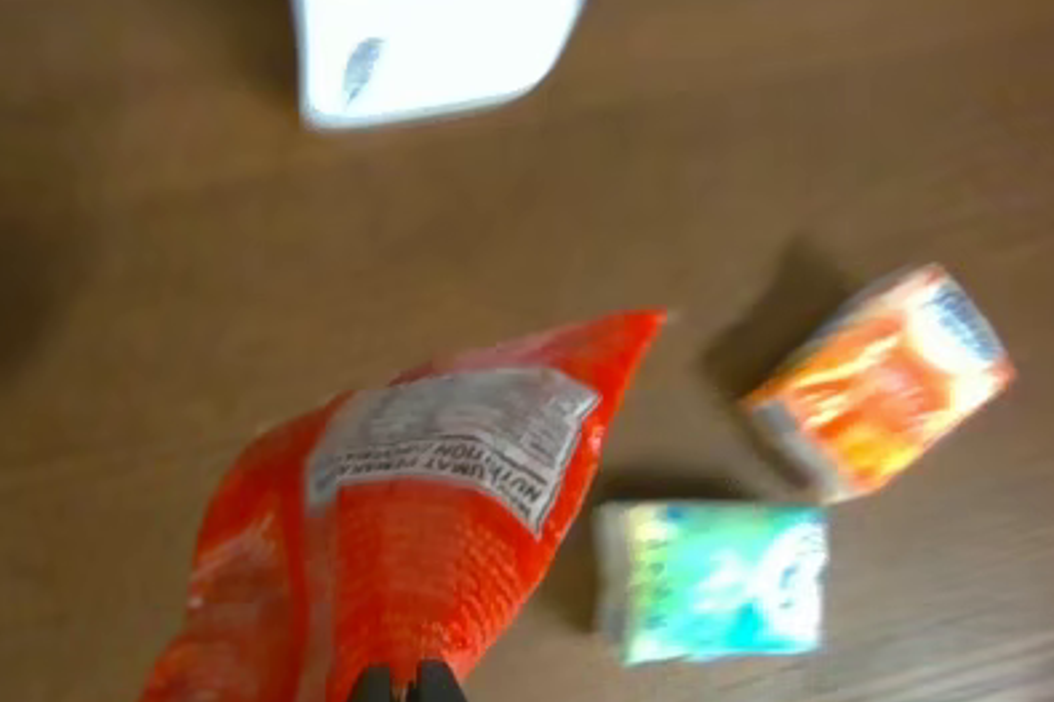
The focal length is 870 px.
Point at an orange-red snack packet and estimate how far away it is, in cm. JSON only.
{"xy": [900, 369], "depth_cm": 30.7}
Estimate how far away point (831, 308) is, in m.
0.34
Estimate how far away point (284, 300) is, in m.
0.30
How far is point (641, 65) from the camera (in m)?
0.34
